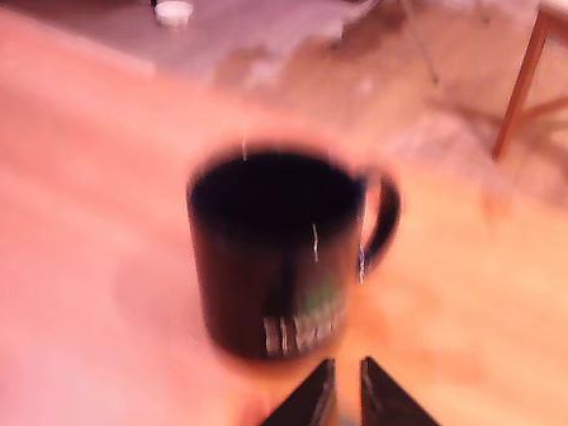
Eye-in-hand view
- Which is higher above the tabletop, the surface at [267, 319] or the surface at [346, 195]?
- The surface at [346, 195]
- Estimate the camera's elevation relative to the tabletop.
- 25.9 cm
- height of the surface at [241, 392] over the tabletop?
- 0.0 cm
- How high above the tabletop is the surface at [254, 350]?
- 2.2 cm
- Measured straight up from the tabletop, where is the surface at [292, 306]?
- 5.8 cm
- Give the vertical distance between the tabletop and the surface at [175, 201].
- 0.0 cm
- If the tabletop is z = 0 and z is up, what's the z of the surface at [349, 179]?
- 8.9 cm
